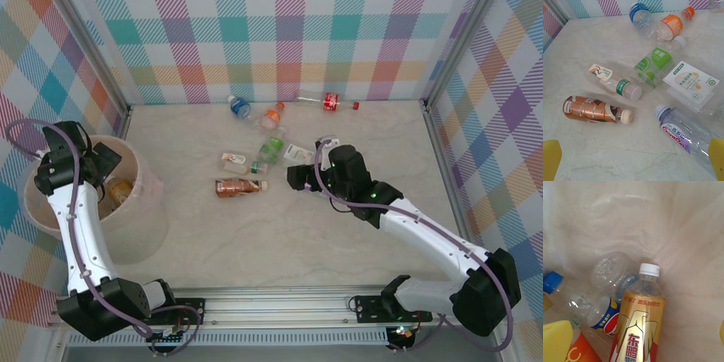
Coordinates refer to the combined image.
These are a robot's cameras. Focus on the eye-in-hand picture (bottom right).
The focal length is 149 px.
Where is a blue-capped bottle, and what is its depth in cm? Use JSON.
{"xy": [551, 281], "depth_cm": 20.2}
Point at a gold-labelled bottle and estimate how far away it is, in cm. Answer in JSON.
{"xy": [639, 324], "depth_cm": 19.0}
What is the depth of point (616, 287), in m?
0.25
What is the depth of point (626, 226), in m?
0.16
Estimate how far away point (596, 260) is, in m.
0.23
